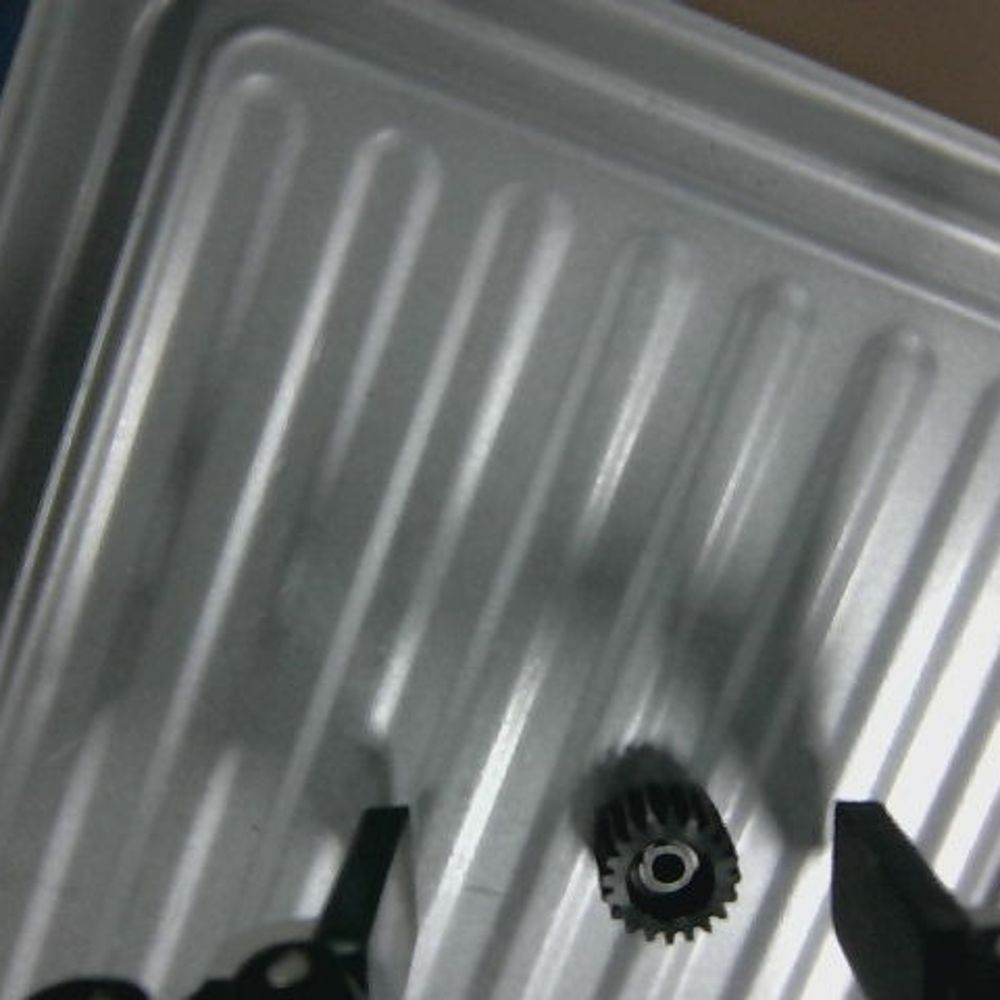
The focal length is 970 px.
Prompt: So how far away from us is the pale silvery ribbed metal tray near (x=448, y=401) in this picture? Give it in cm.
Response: I'd estimate 14.7 centimetres.

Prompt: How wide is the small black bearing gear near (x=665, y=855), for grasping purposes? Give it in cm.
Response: Roughly 2.1 centimetres.

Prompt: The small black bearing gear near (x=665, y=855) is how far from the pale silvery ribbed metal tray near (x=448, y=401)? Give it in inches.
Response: Around 3.1 inches.

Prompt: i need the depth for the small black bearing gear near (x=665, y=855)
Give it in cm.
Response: The small black bearing gear near (x=665, y=855) sits about 15.0 centimetres away.

